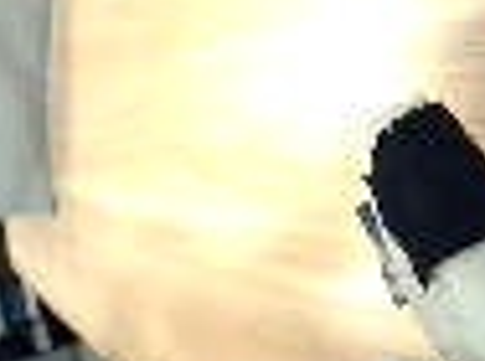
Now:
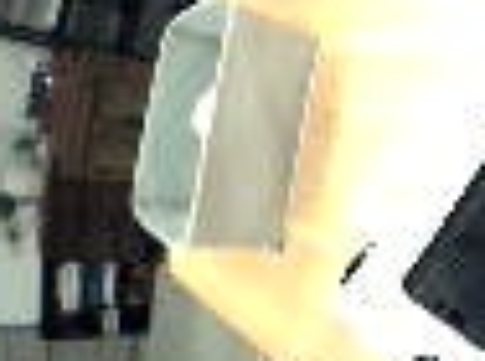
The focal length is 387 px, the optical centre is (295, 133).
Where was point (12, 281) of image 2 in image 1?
out of view
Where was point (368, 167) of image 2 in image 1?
[92, 90]
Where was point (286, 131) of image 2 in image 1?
[27, 74]
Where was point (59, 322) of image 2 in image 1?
out of view
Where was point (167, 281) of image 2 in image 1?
hidden
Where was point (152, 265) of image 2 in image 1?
hidden
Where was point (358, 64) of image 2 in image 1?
out of view
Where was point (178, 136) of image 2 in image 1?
out of view
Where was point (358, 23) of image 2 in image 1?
out of view
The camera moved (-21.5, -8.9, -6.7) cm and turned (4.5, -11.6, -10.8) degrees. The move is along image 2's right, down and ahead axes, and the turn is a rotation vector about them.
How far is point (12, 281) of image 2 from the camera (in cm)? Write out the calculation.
Match in image 1: out of view, so can't triangulate
Estimated depth ≈ 218.8 cm
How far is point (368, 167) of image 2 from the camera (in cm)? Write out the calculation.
Match in image 1: (92, 90)
Lens distortion: too large to triangulate
Estimated depth ≈ 48.1 cm
